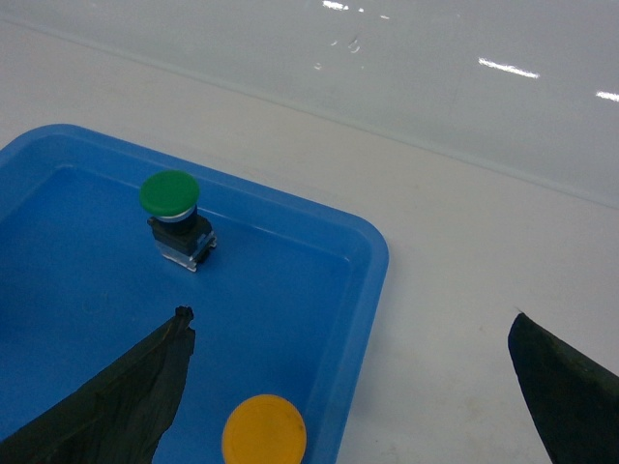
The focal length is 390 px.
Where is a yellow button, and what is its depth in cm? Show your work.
Pixel: (265, 432)
Edge pixels: (224, 429), (305, 429)
Size in the image = 305 - 224 = 81 px
Actual size ≈ 3.6 cm
Depth = focal length · actual size / size in the image = 390 · 3.6 / 81 = 17.3 cm
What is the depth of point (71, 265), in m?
0.299
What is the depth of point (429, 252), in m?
0.336
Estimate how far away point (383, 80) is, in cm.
41.2
